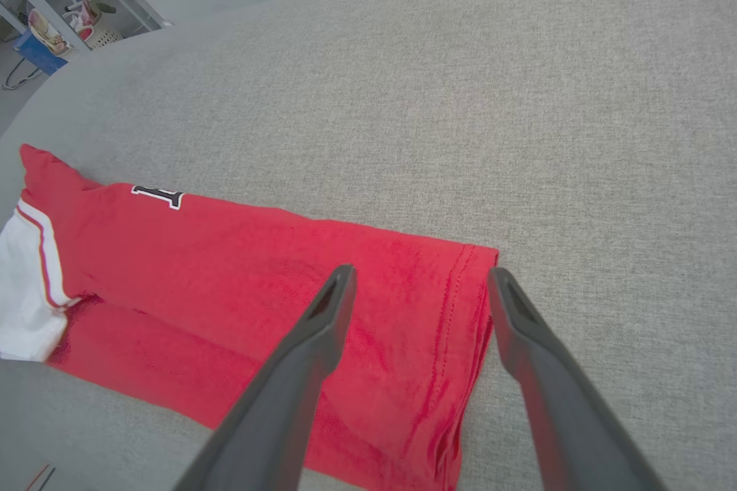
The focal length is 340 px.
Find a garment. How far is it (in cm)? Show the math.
Position in the image: (195, 270)
Opposite edges: (209, 426), (257, 207)
Size in pixels = √((257 - 209)² + (426 - 207)²) = 224 px
True size ≈ 13.4 cm
Distance = focal length · true size / size in pixels = 340 · 13.4 / 224 = 20.3 cm
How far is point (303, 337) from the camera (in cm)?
7.6
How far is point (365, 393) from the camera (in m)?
0.159
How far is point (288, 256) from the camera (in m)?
0.199
